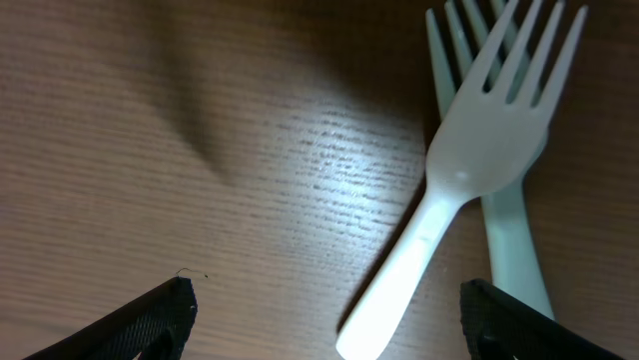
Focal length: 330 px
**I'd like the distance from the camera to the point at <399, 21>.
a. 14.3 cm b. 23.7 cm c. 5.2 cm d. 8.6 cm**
d

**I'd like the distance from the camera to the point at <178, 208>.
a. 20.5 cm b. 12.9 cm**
b

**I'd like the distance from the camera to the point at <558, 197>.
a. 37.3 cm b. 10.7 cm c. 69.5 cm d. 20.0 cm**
b

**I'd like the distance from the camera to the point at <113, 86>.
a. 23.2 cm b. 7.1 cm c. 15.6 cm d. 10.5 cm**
d

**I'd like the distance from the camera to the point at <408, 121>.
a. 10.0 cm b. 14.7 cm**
a

